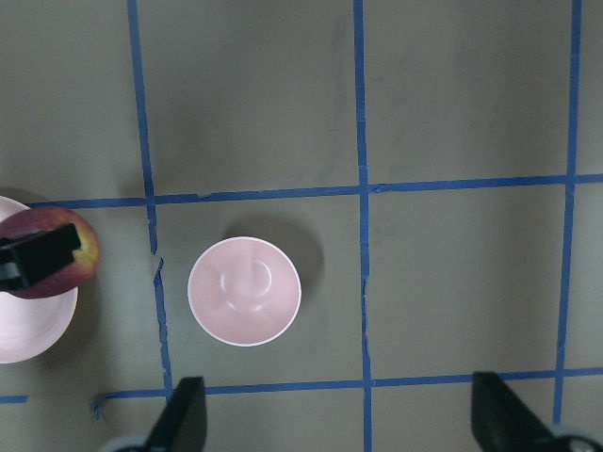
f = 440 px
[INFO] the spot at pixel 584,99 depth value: 48.1 cm
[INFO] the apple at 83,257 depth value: 43.3 cm
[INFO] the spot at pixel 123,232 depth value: 50.4 cm
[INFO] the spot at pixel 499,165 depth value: 49.3 cm
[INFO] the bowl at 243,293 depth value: 51.2 cm
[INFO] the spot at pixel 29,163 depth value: 48.7 cm
